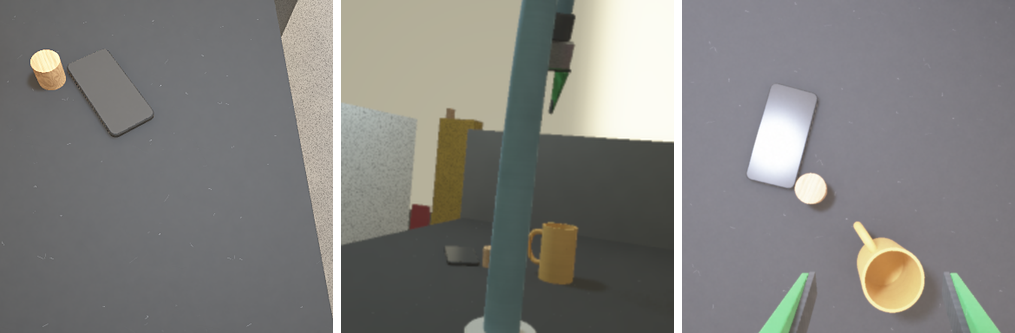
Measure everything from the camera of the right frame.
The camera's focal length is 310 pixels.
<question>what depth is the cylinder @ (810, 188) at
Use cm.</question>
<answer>40 centimetres</answer>
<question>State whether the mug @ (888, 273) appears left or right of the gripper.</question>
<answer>right</answer>
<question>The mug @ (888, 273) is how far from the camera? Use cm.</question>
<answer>44 centimetres</answer>
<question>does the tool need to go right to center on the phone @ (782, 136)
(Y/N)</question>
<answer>N</answer>
